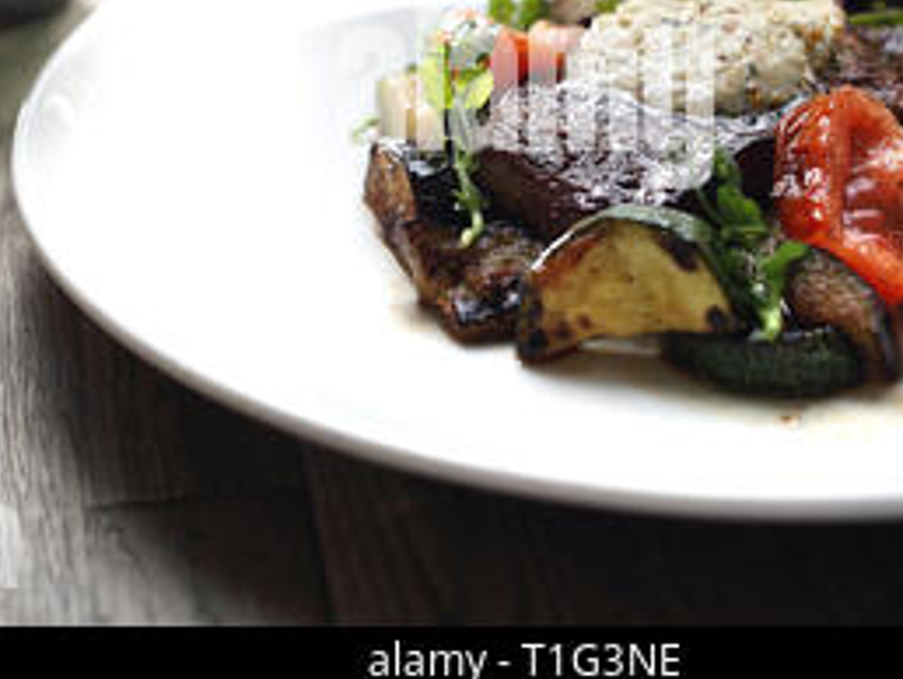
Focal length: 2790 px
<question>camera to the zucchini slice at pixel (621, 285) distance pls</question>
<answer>Estimated at 52.3 cm.</answer>
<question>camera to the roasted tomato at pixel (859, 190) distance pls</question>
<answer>Estimated at 55.7 cm.</answer>
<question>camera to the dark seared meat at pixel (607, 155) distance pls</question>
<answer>Estimated at 55.8 cm.</answer>
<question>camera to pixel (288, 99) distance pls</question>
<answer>Estimated at 62.9 cm.</answer>
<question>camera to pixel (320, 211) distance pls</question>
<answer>Estimated at 58.4 cm.</answer>
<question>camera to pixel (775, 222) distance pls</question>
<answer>Estimated at 56.2 cm.</answer>
